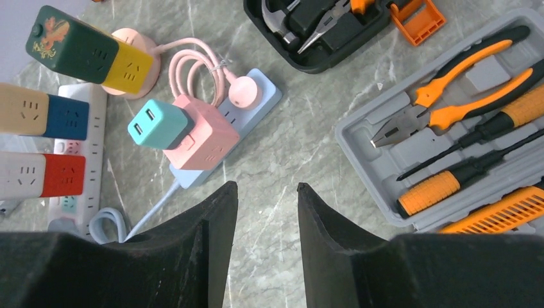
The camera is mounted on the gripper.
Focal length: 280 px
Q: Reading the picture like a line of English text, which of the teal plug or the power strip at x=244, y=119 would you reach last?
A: the power strip
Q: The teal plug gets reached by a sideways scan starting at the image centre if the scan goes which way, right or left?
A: left
